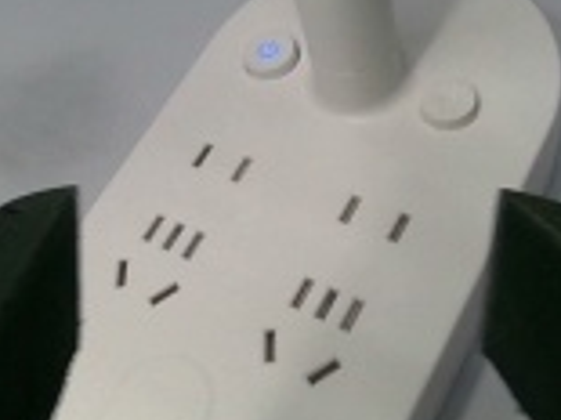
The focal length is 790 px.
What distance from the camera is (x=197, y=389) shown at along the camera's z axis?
0.574 ft

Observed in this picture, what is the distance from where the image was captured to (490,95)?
0.198 meters

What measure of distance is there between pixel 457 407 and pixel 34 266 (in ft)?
0.442

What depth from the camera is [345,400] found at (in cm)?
16.7

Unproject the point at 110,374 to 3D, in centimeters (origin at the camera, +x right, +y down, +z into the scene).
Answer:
(-4.0, 3.8, 18.1)

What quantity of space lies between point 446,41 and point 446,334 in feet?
0.266

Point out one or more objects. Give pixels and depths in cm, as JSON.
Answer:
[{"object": "small button", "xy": [269, 56], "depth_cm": 21.8}]

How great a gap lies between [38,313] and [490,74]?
0.491ft

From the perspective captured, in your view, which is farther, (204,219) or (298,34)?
(298,34)

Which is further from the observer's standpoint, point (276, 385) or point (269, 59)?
point (269, 59)

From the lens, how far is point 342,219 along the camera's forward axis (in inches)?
7.43

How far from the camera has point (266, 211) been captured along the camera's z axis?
194 millimetres

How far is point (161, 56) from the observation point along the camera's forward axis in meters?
0.272

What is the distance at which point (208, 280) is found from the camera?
18.8cm

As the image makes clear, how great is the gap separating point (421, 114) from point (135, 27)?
12.9 centimetres

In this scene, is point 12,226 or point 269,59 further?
point 269,59

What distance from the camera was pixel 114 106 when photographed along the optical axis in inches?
10.40

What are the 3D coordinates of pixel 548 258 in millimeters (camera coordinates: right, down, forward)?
(29, 5, 91)
